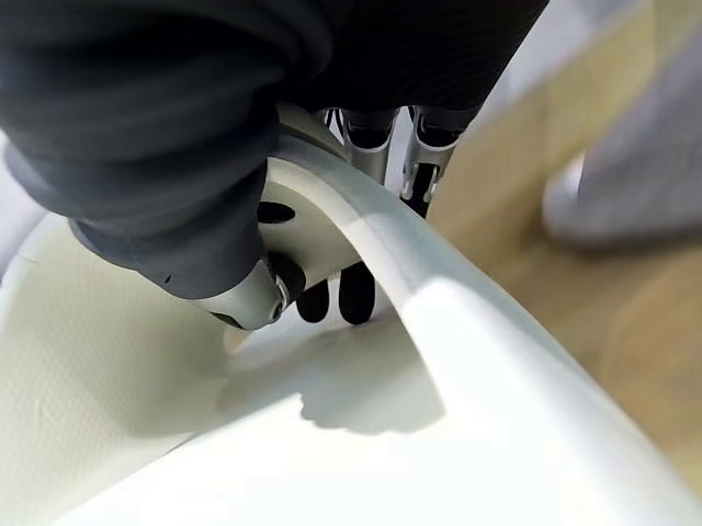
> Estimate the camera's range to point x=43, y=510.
Around 11.5 cm.
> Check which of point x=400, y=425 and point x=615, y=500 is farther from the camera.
Point x=400, y=425.
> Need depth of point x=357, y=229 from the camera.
Around 6.6 cm.
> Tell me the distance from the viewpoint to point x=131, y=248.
Around 6.7 cm.
